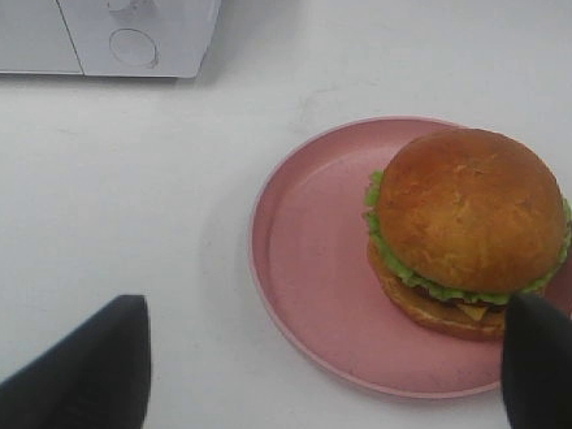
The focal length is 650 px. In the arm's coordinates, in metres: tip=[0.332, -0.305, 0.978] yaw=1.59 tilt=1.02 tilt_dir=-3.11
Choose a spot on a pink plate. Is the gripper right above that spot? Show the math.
Pink plate: pixel (316, 260)
Spot straight below the gripper: below the image
Offset right in the image ≈ -0.002 m
Offset up in the image ≈ 0.162 m
Image right, in the arm's axes = (cos(yaw), sin(yaw)) = (cos(1.59), sin(1.59)) = (-0.019, 1.000)
Image up, in the arm's axes = (-sin(yaw), cos(yaw)) = (-1.000, -0.019)
Move = offset right × image right + offset up × image up = -0.002 × (-0.019, 1.000) + 0.162 × (-1.000, -0.019) = (-0.162, -0.005) m
Target = tip + move = (0.332, -0.305) + (-0.162, -0.005) = (0.170, -0.310) m
Distance to move = √((-0.162)² + (-0.005)²) = 0.162 m
Lined up (within 0.02 m)? 0.162 ≥ 0.02, so no
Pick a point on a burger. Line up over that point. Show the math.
Burger: pixel (471, 226)
Spot straight below the gripper: below the image
Offset right in the image ≈ 0.075 m
Offset up in the image ≈ 0.128 m
Image right, in the arm's axes = (cos(yaw), sin(yaw)) = (cos(1.59), sin(1.59)) = (-0.019, 1.000)
Image up, in the arm's axes = (-sin(yaw), cos(yaw)) = (-1.000, -0.019)
Move = offset right × image right + offset up × image up = 0.075 × (-0.019, 1.000) + 0.128 × (-1.000, -0.019) = (-0.129, 0.073) m
Target = tip + move = (0.332, -0.305) + (-0.129, 0.073) = (0.203, -0.232) m
Distance to move = √((-0.129)² + 0.073²) = 0.148 m
Lined up before moving (within 0.02 m)? 0.148 ≥ 0.02, so no
